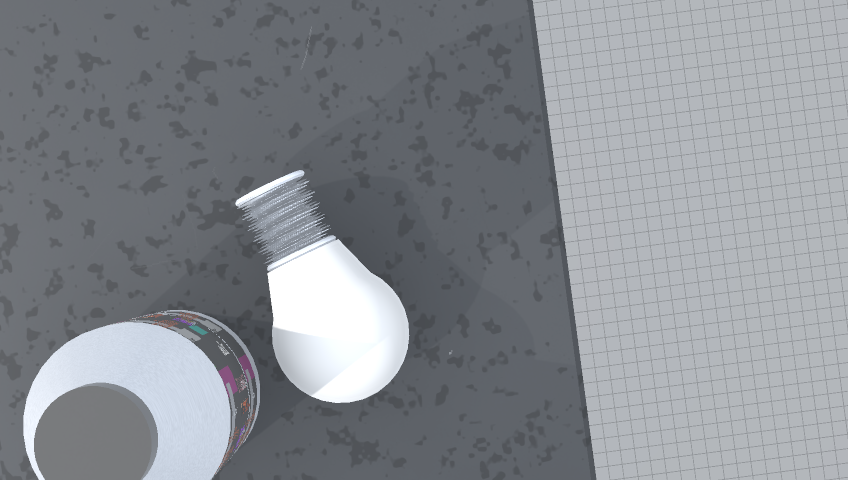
**What distance separates the bulb seen at x=324, y=301 from the camera? Reply in plain English.**
Around 26.2 in.

**How far does pixel x=782, y=30 lie from the point of view of this shot? Reply in plain English.**
It's roughly 58.6 in from the lens.

**Checking: how far is pixel x=327, y=142 from my camera right now? Reply in plain English.**
Roughly 27.8 in from the viewpoint.

**Depth reading at pixel x=230, y=468? Reply in plain English.**
Estimated at 27.8 in.

**Need depth of the bottle seen at x=143, y=401 from the camera. Reply in plain English.**
The depth is 21.5 in.

